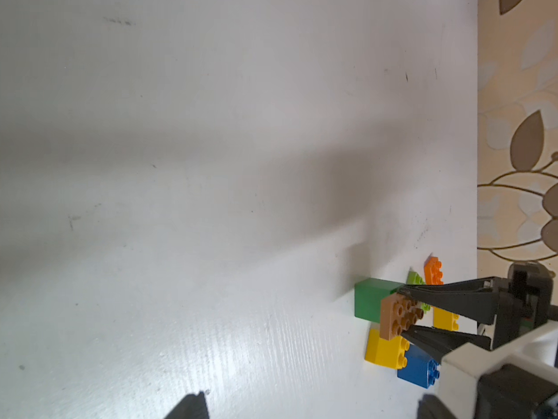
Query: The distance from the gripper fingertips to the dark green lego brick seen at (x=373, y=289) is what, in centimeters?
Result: 19.5 cm
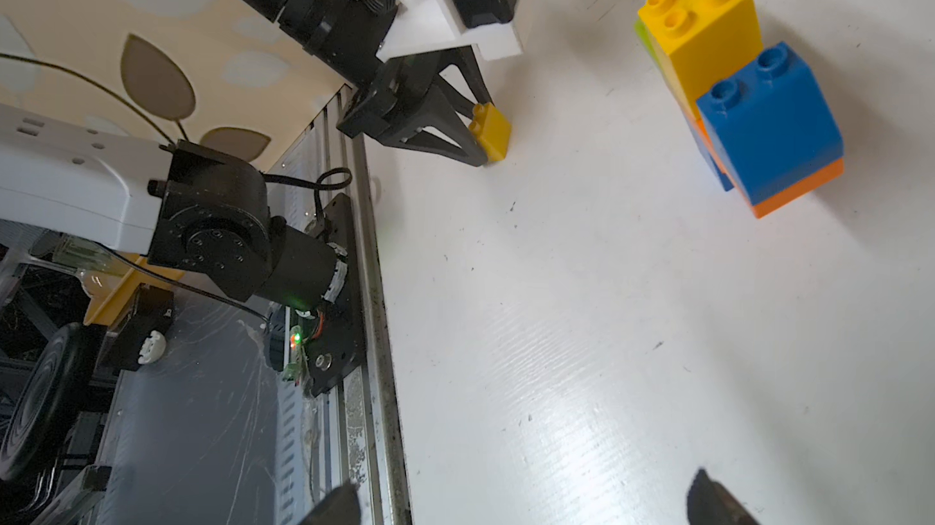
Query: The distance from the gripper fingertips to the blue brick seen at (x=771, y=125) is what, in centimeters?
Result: 13.8 cm
